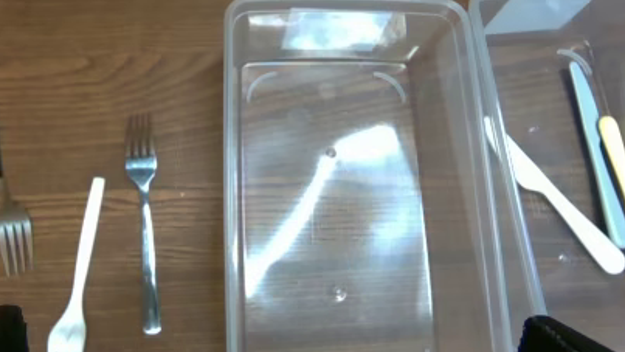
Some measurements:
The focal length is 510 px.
Q1. Report the depth value at pixel (222, 166). A rough figure will do. Use a full sentence.
A1. Looking through the camera, pixel (222, 166) is about 17 inches away.

Q2. distance camera pixel (236, 22)
A rough figure will do. Use a full sentence.
A2. The estimated depth of pixel (236, 22) from the camera is 14 inches.

Q3. How far is pixel (17, 92) away from pixel (253, 154)? A rough figure will do. Use a full sentence.
A3. The straight-line distance between pixel (17, 92) and pixel (253, 154) is 8 inches.

